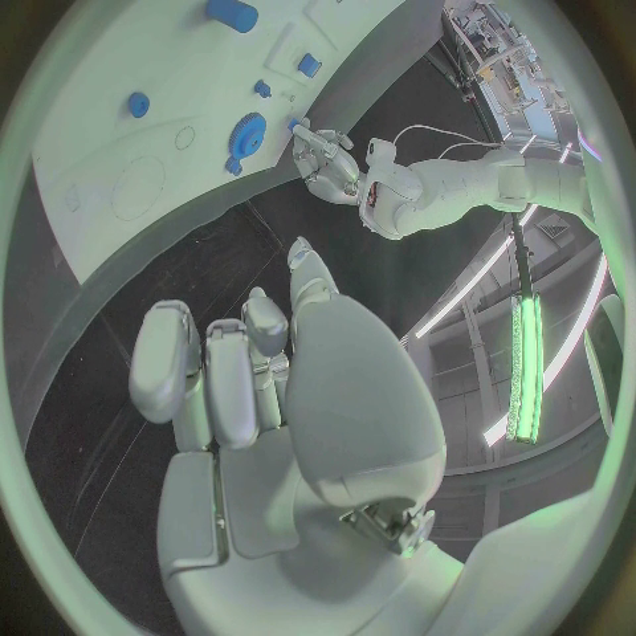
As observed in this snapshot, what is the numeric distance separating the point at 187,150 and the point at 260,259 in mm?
739

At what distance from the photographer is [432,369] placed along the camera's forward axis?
8.593ft

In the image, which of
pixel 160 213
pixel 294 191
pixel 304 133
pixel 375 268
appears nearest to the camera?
pixel 160 213

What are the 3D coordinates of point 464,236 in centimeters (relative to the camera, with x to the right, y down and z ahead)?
(104.2, -44.5, 91.1)

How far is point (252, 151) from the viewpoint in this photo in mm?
210

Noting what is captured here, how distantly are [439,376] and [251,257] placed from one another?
3132 millimetres

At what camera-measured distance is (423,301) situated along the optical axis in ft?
3.781

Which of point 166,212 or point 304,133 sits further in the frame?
point 304,133

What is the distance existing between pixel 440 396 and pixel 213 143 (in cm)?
337.2

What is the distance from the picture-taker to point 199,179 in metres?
0.188

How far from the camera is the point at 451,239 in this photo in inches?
36.58

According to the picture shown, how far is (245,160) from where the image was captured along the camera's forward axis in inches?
9.80

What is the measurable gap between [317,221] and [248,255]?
0.391m

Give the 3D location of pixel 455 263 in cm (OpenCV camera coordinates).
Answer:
(101.0, -30.9, 100.1)

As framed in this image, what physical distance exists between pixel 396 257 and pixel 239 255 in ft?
2.955

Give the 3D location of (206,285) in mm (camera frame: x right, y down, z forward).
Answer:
(-448, -109, 675)

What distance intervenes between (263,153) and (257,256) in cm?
60.5

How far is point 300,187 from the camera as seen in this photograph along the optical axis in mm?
820

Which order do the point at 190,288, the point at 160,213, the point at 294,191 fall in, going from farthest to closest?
the point at 294,191
the point at 190,288
the point at 160,213

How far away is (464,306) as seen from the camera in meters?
2.236

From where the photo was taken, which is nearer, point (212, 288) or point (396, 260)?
point (212, 288)

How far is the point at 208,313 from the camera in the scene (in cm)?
68.4

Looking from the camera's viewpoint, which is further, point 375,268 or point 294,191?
point 375,268
